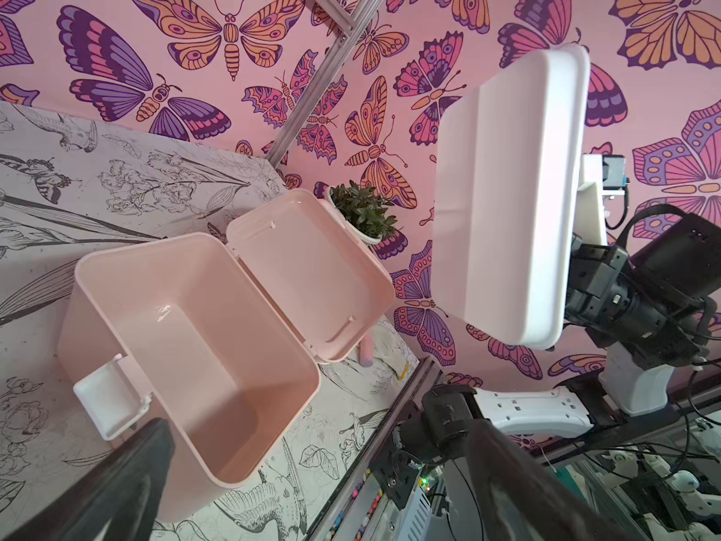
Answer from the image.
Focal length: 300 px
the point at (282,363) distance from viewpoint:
0.355 m.
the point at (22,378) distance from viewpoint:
0.241 m.
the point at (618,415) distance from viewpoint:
0.515 m.
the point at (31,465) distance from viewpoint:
0.217 m.
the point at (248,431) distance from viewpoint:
0.367 m.
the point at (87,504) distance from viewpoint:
0.057 m.
